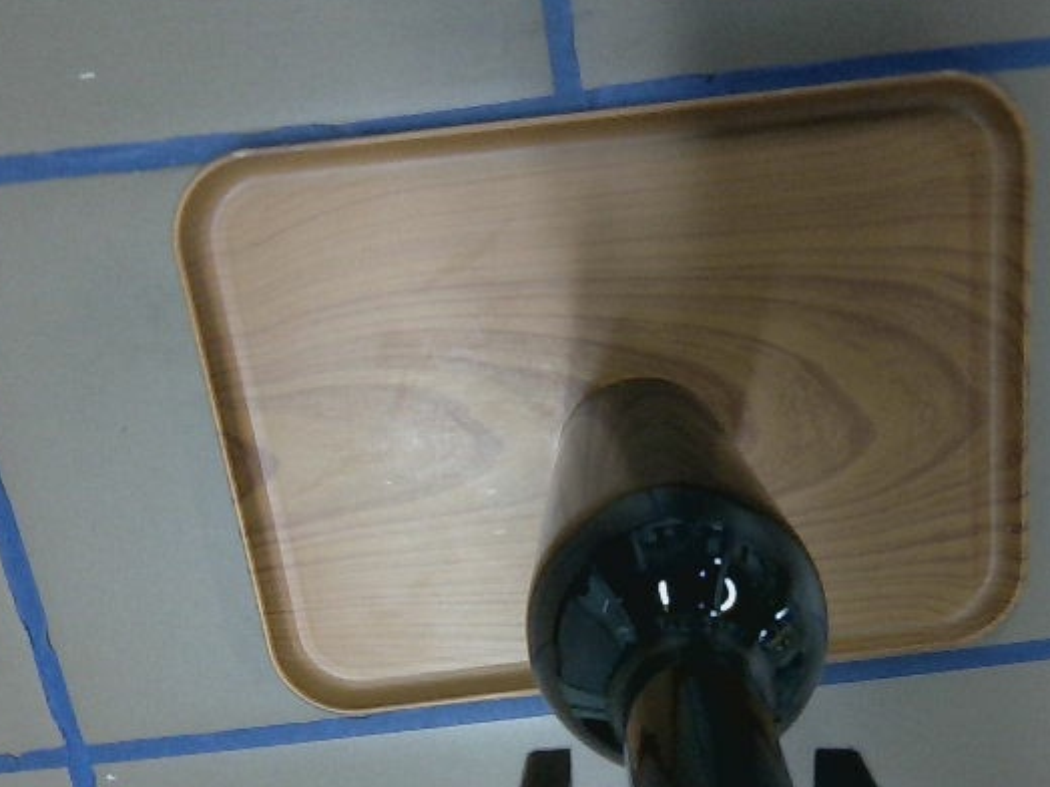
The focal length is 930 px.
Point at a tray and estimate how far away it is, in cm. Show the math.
Location: (806, 255)
Opposite edges: (222, 441), (1024, 351)
Apparent span = √((1024 − 222)² + (441 − 351)²) = 807 px
Physical span ≈ 31.4 cm
Depth = focal length × physical span ÷ apparent span = 930 × 31.4 ÷ 807 = 36.2 cm
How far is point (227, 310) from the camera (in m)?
0.35
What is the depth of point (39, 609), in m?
0.38
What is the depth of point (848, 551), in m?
0.38
